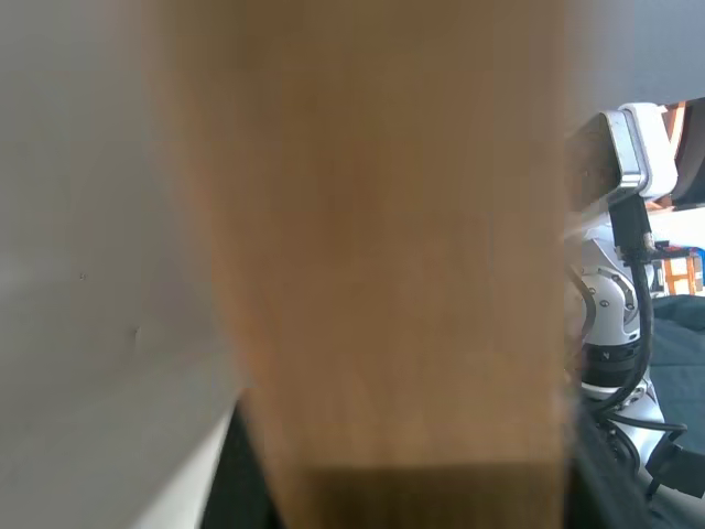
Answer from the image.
<question>Please determine how far apart the surface at (x=485, y=129) and the surface at (x=626, y=336) are.</question>
<answer>roughly 29.7 centimetres</answer>
<question>how far away is the surface at (x=347, y=90) from the camera in this shot</question>
<answer>roughly 4.7 centimetres</answer>
<question>When you look at this photo, can you tell me which of the two, the surface at (x=626, y=336) or the surface at (x=485, y=129), is positioned farther away from the camera that took it?</question>
<answer>the surface at (x=626, y=336)</answer>
<question>The surface at (x=626, y=300) vs the surface at (x=302, y=289), which is nearer the lens?</question>
<answer>the surface at (x=302, y=289)</answer>
